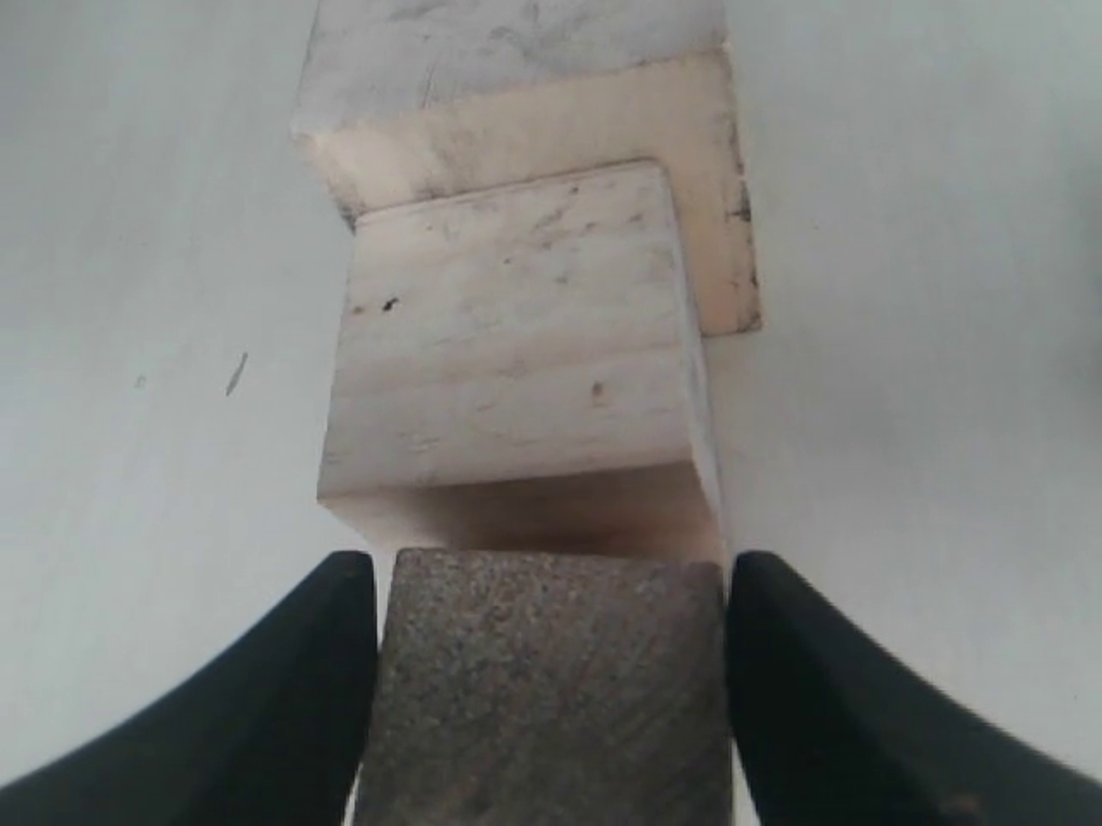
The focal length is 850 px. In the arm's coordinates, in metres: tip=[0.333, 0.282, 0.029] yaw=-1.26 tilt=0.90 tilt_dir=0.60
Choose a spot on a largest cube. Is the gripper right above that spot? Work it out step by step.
Largest cube: at (519, 69)
Where the gripper would land: (559, 618)
Gap right in the image ≈ 0.002 m
Gap up in the image ≈ 0.080 m
Image right, in the arm's axes = (cos(yaw), sin(yaw)) = (cos(-1.26), sin(-1.26)) = (0.306, -0.952)
Image up, in the arm's axes = (-sin(yaw), cos(yaw)) = (0.952, 0.306)
Move = gap right × image right + gap up × image up = 0.002 × (0.306, -0.952) + 0.080 × (0.952, 0.306) = (0.077, 0.023) m
New position = tip + move = (0.333, 0.282) + (0.077, 0.023) = (0.410, 0.305) m
Distance to move = √(0.077² + 0.023²) = 0.080 m
Lined up (within 0.02 m)? 0.080 ≥ 0.02, so no
